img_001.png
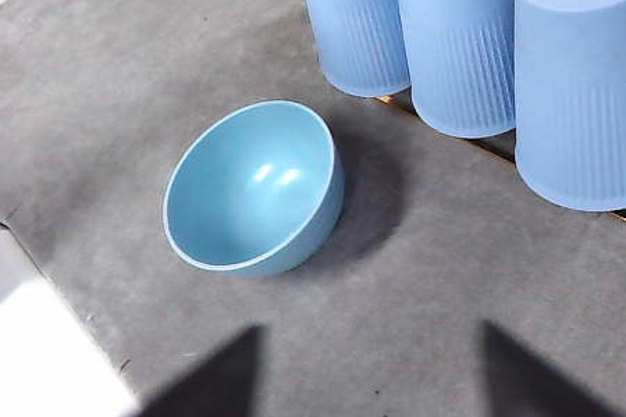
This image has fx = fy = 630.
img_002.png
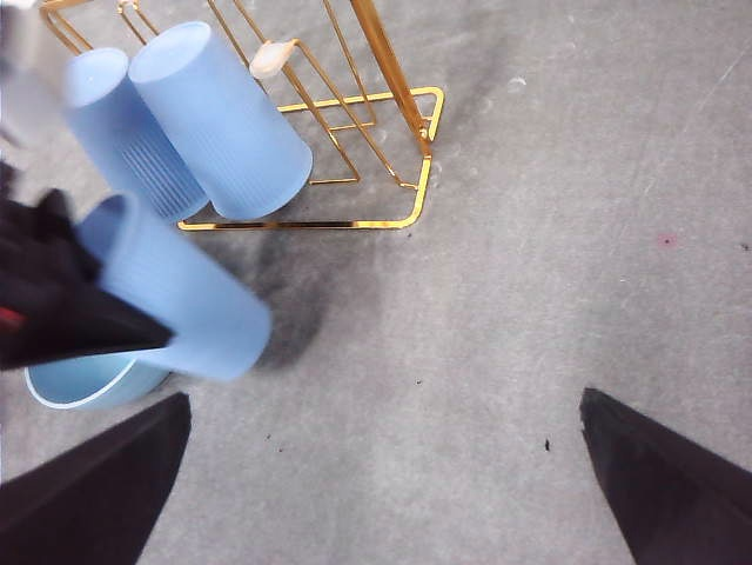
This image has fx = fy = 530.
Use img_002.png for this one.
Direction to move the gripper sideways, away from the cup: right.
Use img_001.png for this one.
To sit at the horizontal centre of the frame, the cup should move left.
